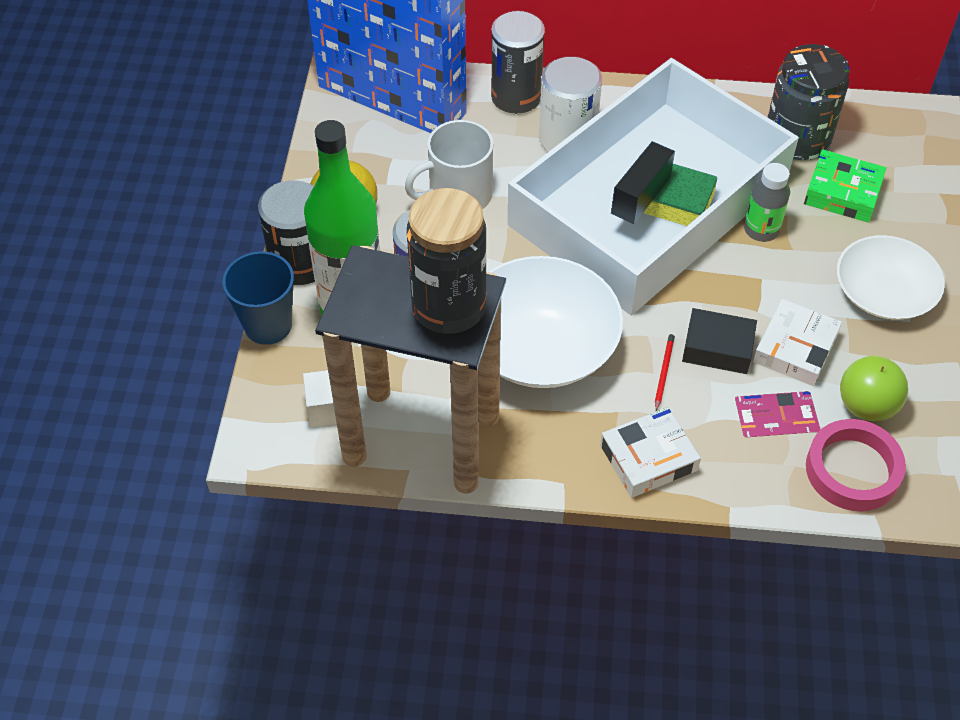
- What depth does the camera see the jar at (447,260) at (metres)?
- From the lens, the jar at (447,260) is about 1.17 m away.
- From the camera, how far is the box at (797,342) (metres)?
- From the lens, the box at (797,342) is about 1.52 m away.
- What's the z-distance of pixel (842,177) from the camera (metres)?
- Pixel (842,177) lies at roughly 1.67 m from the camera.
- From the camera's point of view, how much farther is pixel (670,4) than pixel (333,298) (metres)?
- The extra depth of pixel (670,4) over pixel (333,298) is 0.61 m.
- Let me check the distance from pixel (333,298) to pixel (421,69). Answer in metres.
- Measured point to point, pixel (333,298) and pixel (421,69) are 0.48 m apart.
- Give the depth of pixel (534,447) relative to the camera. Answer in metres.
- Pixel (534,447) lies at roughly 1.48 m from the camera.
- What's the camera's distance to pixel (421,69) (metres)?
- The depth of pixel (421,69) is 1.66 m.
